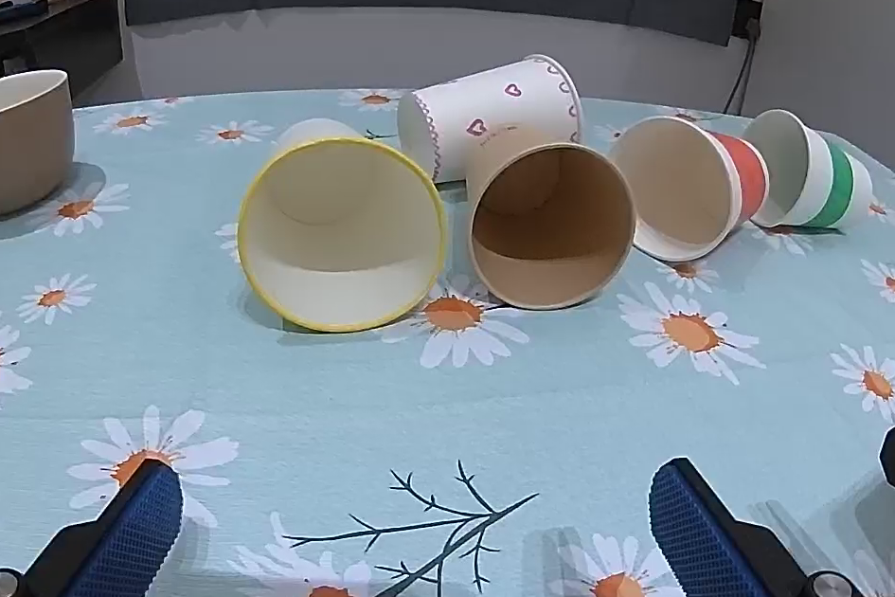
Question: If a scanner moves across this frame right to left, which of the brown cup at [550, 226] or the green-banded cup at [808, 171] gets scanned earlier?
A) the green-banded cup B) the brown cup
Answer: A) the green-banded cup

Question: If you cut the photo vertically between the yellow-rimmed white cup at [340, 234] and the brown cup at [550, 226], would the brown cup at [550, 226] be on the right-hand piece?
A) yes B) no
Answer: A) yes

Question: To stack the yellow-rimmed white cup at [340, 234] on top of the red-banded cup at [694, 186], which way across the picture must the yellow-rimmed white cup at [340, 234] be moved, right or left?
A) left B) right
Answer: B) right

